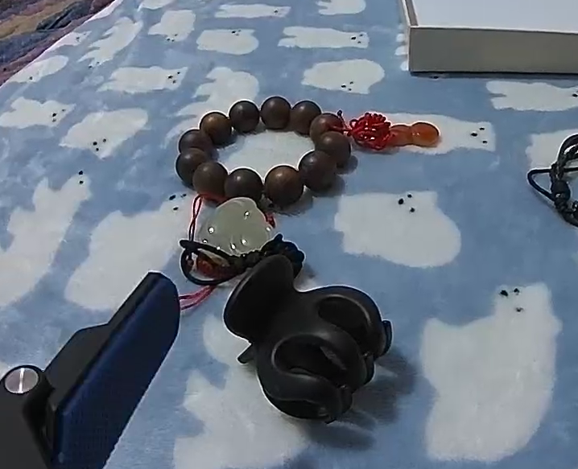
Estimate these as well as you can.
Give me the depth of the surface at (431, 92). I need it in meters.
0.306 meters
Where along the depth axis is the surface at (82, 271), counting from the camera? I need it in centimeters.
22.2 centimeters
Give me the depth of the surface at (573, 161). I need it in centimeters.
23.9 centimeters
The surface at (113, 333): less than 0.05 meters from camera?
nope
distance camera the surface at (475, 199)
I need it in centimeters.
22.9 centimeters
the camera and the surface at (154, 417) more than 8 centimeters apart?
yep
